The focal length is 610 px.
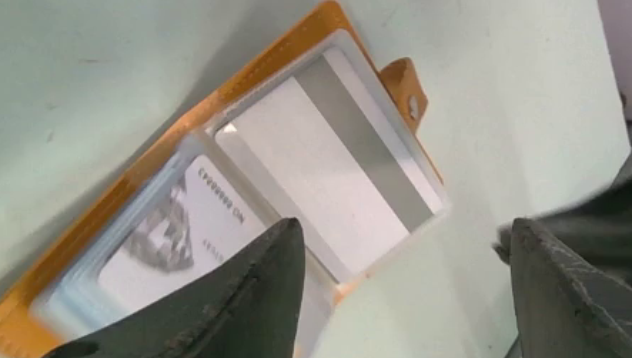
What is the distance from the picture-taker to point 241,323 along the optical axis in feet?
0.315

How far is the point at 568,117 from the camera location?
0.413m

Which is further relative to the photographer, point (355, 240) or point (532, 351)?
point (355, 240)

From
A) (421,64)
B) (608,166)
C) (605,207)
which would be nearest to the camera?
(605,207)

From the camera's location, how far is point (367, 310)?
0.918ft

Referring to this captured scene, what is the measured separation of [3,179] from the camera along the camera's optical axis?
0.603 ft

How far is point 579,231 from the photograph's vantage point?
17.3 centimetres

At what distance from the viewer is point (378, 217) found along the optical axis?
0.246 m

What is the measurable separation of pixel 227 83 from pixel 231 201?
41mm

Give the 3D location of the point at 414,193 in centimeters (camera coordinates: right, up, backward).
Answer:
(4.0, -0.6, -24.4)

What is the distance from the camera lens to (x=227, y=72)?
230 millimetres

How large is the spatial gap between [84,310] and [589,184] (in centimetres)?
37.3

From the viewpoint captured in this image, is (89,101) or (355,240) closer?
(89,101)

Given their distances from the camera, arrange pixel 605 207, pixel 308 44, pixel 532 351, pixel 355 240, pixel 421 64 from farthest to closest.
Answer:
pixel 421 64, pixel 355 240, pixel 308 44, pixel 605 207, pixel 532 351

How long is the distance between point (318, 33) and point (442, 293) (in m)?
0.157

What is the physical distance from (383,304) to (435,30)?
0.141m

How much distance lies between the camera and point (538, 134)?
384 mm

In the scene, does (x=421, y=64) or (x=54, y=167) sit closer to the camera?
(x=54, y=167)

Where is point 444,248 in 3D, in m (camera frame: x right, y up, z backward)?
(0.068, -0.037, -0.318)

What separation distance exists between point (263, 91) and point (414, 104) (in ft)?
0.208

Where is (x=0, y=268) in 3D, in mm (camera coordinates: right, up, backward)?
(-85, -24, -184)

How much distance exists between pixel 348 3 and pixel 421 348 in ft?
0.562

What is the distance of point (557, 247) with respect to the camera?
114 millimetres
